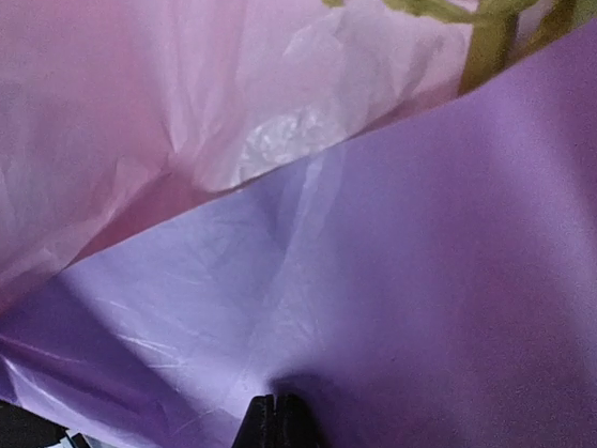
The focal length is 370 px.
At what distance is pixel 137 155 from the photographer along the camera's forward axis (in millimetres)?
95

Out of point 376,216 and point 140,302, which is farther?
point 140,302

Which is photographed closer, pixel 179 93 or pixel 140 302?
pixel 179 93

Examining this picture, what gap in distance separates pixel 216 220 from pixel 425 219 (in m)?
0.048

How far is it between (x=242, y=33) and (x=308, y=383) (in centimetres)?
8.3

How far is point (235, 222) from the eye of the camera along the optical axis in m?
0.084

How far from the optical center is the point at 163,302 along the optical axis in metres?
0.102

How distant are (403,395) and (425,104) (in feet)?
0.193

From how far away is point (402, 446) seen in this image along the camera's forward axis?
0.071 metres

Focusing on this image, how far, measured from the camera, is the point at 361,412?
78 millimetres

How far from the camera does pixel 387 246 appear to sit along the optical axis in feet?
0.226

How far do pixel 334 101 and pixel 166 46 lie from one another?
4.7 centimetres

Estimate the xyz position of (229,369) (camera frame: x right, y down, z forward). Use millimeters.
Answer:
(-19, 41, 98)

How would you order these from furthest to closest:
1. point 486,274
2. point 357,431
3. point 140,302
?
point 140,302
point 357,431
point 486,274

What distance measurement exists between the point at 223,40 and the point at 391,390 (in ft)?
0.279

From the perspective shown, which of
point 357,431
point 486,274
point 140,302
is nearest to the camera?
point 486,274

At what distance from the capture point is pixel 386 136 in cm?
6.4

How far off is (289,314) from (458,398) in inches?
1.68

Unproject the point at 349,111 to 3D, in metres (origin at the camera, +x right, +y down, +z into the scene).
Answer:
(0.010, -0.021, 0.067)

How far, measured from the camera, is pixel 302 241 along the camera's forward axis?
0.079 m

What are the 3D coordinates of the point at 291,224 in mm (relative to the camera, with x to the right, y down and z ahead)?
(-1, 0, 79)

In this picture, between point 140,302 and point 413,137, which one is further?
point 140,302

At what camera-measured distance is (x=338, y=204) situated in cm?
7.2
